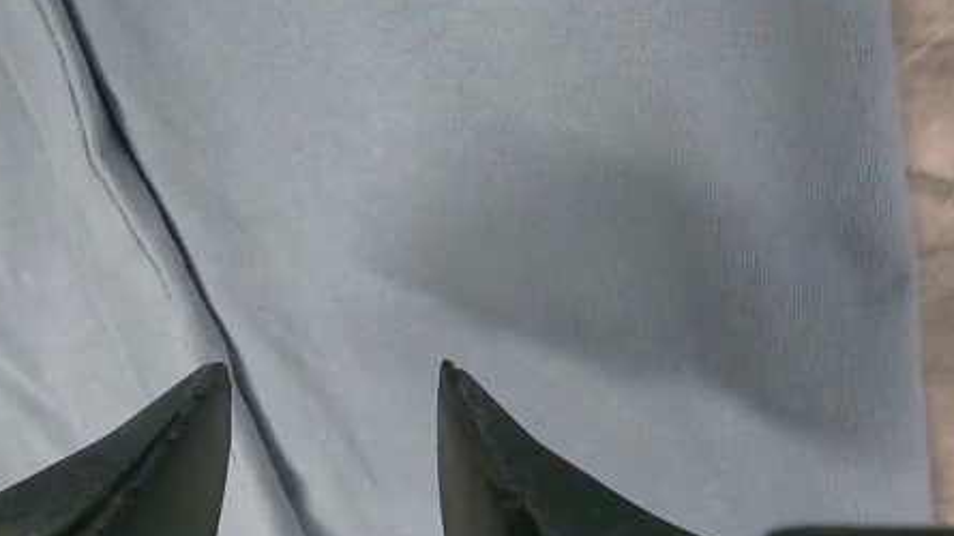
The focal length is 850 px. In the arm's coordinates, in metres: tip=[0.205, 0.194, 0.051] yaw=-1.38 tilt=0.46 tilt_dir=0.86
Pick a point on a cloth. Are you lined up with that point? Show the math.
Cloth: pixel (326, 82)
Spot straight below the gripper: (394, 274)
Gap right in the image ≈ -0.014 m
Gap up in the image ≈ 0.041 m
Image right, in the arm's axes = (cos(yaw), sin(yaw)) = (cos(-1.38), sin(-1.38)) = (0.190, -0.982)
Image up, in the arm's axes = (-sin(yaw), cos(yaw)) = (0.982, 0.190)
Move = gap right * image right + gap up * image up = -0.014 * (0.190, -0.982) + 0.041 * (0.982, 0.190) = (0.038, 0.022) m
Target = tip + move = (0.205, 0.194) + (0.038, 0.022) = (0.243, 0.216) m
Distance to move = sqrt(0.038^2 + 0.022^2) = 0.044 m
Lined up (within 0.02 m)? 0.044 >= 0.02, so no
